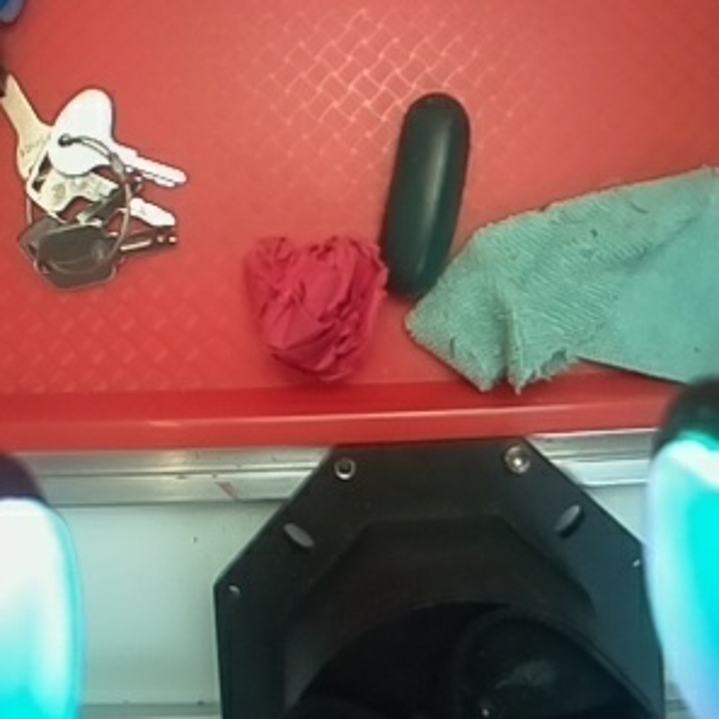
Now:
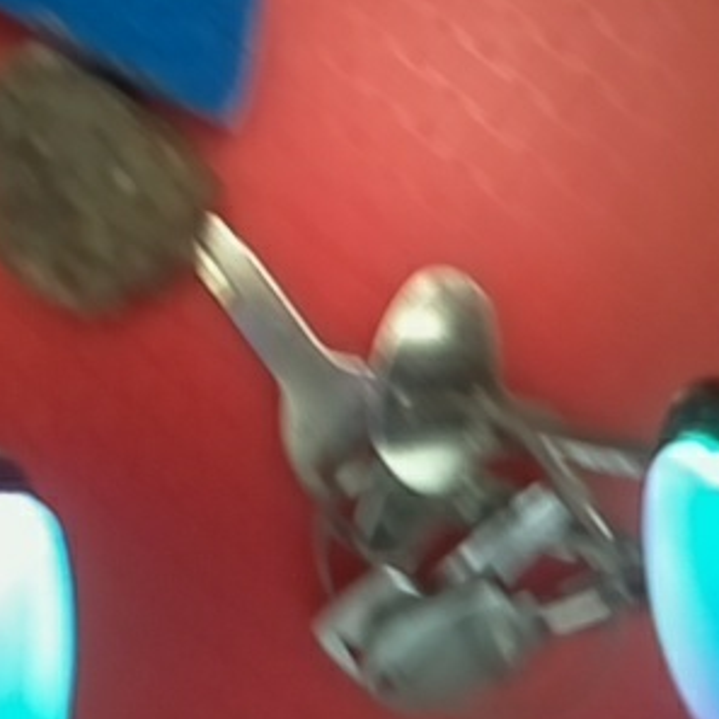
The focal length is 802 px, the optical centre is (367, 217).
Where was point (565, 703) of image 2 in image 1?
[132, 296]
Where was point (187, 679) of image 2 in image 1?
out of view
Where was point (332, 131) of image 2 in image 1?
[54, 29]
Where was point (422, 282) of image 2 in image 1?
[81, 94]
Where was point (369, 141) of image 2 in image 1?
[69, 34]
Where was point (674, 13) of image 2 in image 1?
out of view
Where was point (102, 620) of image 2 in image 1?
out of view
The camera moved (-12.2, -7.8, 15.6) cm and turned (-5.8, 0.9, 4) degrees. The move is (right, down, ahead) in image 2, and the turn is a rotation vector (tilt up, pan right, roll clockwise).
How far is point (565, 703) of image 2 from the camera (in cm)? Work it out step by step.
Match in image 1: (132, 296)
Lens distortion: too large to triangulate
Depth by eye ≈ 13.3 cm
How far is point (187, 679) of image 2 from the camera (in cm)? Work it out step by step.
Match in image 1: out of view, so can't triangulate
Depth by eye ≈ 13.1 cm
